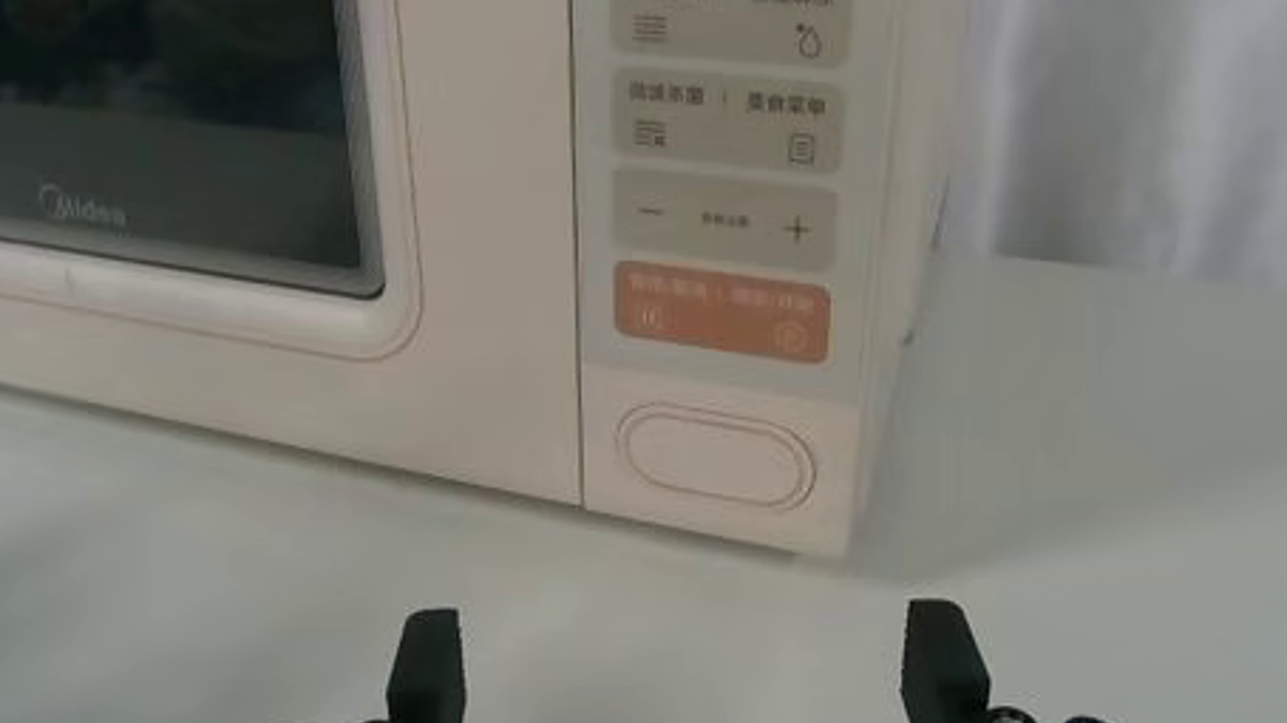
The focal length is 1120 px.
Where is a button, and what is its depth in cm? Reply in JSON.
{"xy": [718, 455], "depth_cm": 31.5}
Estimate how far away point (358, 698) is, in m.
0.29
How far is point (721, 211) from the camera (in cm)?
28.5
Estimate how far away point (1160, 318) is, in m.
0.48
